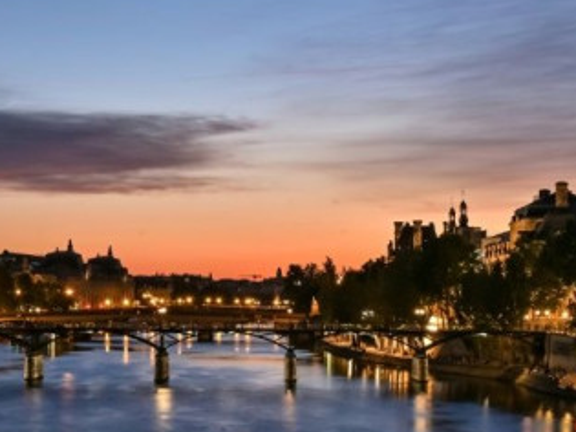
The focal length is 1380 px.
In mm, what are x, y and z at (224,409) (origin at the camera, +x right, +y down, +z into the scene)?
(-3446, 10373, 74198)

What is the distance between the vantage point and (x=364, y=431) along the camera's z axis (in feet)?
209

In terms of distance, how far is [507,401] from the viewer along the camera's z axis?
80.3 meters

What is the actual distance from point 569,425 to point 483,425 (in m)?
3.95

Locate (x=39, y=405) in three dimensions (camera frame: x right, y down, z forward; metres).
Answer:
(-13.42, 10.23, 73.85)

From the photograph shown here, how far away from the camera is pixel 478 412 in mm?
73625

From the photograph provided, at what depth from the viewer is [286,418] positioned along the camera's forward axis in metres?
68.9

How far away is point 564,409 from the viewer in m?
74.7

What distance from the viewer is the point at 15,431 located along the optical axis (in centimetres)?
6042

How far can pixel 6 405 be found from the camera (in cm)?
7346

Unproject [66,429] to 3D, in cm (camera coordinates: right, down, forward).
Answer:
(-994, 959, 6159)

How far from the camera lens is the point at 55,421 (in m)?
64.7

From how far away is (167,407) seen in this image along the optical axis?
74.1 metres
